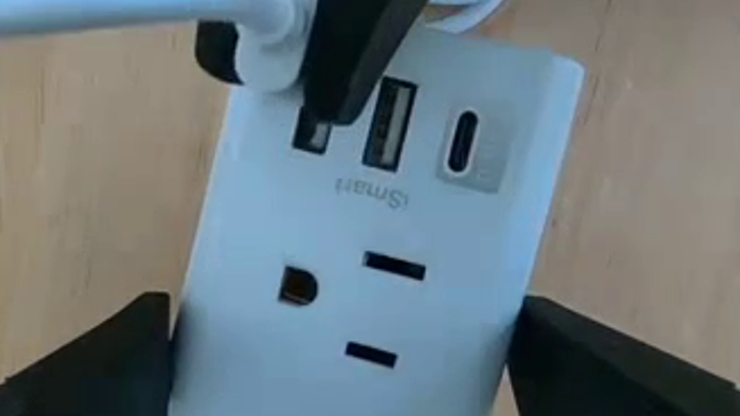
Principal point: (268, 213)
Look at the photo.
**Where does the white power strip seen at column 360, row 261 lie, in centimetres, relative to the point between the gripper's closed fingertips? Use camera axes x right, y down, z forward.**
[0.2, -1.3, -1.2]

